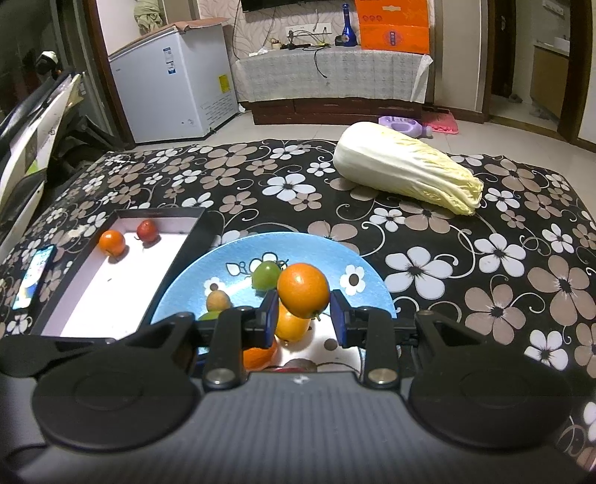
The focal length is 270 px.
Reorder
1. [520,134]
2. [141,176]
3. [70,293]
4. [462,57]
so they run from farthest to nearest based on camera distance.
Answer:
[520,134] → [462,57] → [141,176] → [70,293]

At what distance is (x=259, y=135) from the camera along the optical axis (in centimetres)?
174.1

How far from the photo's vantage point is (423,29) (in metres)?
1.109

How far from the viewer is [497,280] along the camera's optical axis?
0.770 feet

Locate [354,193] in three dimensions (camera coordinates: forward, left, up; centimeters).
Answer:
(37.4, -7.2, 4.9)

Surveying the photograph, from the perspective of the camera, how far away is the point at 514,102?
2.092m

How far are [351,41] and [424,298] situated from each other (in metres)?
1.828

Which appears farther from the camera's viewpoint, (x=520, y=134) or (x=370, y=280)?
(x=520, y=134)

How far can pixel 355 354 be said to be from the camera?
0.200 metres

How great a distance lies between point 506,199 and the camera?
32.5 centimetres

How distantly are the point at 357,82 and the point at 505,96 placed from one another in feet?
7.093

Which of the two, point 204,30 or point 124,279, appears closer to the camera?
point 124,279

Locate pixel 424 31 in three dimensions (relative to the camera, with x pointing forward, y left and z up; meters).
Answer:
(1.115, -0.664, 1.078)

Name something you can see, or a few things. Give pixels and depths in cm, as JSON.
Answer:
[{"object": "orange tomato", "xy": [304, 289], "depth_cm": 13.8}]

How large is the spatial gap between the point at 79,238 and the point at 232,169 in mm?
317

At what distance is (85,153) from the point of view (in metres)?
1.119

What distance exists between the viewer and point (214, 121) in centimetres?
189.3

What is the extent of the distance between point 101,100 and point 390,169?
2524mm
